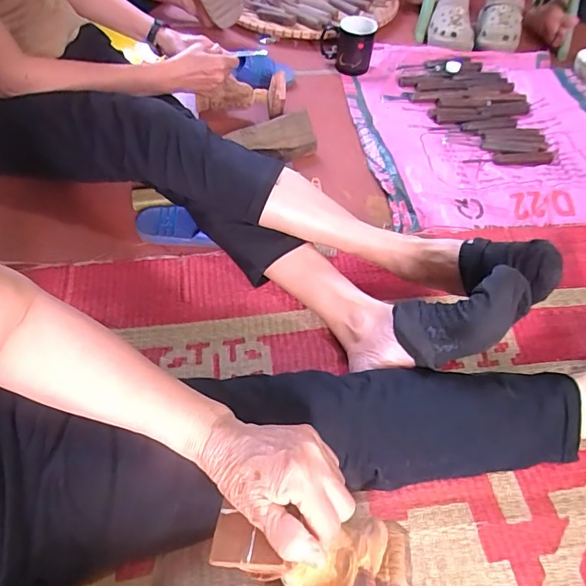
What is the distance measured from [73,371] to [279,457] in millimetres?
169

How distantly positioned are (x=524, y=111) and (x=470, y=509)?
0.784m

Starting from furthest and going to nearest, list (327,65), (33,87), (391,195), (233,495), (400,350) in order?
(327,65), (391,195), (33,87), (400,350), (233,495)

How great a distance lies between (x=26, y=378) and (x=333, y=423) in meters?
0.274

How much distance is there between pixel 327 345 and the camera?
61.1cm

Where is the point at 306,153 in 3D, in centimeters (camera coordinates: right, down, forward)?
(2.5, -26.0, 83.8)

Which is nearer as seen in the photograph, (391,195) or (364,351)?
(364,351)

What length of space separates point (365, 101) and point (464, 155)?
0.245 meters

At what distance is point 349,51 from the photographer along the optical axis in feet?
3.255

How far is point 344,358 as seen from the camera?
23.82 inches

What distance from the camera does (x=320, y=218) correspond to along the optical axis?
603 millimetres

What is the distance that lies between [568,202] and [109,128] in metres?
0.714

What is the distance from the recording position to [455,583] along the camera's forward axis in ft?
1.534

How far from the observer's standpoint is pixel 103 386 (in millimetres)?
349

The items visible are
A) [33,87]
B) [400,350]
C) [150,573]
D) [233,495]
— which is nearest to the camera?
[233,495]

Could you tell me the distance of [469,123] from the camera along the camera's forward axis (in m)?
0.901

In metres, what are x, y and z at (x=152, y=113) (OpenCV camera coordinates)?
(-0.171, -0.218, 0.537)

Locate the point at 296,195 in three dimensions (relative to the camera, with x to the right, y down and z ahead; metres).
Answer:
(0.004, -0.129, 0.593)

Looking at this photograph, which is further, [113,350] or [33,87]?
[33,87]

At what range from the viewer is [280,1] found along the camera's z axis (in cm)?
109.0

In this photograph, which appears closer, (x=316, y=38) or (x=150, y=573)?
(x=150, y=573)

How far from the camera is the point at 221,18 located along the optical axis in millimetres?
980

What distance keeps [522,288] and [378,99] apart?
605 mm
